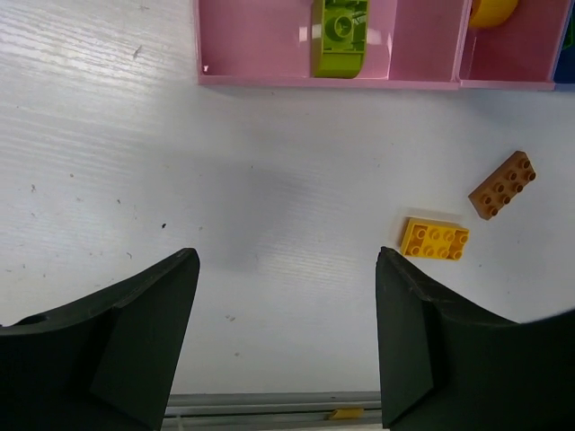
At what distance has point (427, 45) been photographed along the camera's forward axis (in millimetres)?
226

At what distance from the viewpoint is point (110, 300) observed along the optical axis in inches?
3.67

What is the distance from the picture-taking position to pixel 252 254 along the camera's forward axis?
0.29m

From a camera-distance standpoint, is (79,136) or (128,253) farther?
(128,253)

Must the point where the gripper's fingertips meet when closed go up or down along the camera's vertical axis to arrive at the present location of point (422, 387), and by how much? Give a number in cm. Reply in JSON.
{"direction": "down", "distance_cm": 2.2}

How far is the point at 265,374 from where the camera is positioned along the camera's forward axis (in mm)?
334

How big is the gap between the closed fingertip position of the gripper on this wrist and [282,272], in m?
0.15

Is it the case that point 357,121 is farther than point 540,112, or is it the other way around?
point 540,112

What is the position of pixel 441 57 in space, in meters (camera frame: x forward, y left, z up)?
(0.214, -0.094, 0.099)

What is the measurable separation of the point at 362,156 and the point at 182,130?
14.0cm

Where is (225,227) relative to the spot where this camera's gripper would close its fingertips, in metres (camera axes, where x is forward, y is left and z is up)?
(0.124, 0.041, 0.010)

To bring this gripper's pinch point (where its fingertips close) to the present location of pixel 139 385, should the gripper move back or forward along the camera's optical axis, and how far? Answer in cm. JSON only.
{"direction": "back", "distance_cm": 4.9}

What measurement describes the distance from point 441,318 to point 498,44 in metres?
0.27

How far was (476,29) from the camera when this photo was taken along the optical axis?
274 millimetres

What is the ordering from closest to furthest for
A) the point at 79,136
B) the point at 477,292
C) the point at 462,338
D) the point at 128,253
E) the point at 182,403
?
1. the point at 462,338
2. the point at 79,136
3. the point at 128,253
4. the point at 182,403
5. the point at 477,292

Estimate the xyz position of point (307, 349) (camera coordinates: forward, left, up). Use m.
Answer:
(0.338, -0.019, -0.126)

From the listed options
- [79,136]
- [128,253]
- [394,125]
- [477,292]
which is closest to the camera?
[79,136]

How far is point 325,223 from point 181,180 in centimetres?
12.0

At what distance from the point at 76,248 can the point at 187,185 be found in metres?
0.09

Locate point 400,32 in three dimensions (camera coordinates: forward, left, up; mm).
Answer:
(250, -80, 133)

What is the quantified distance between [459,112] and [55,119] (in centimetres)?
30.3

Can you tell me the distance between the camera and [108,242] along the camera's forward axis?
0.828ft

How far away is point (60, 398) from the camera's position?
0.231 feet

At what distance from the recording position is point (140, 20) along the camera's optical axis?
0.21 meters

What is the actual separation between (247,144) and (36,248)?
6.40 inches

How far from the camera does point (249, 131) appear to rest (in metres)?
0.25

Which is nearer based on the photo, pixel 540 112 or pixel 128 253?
pixel 128 253
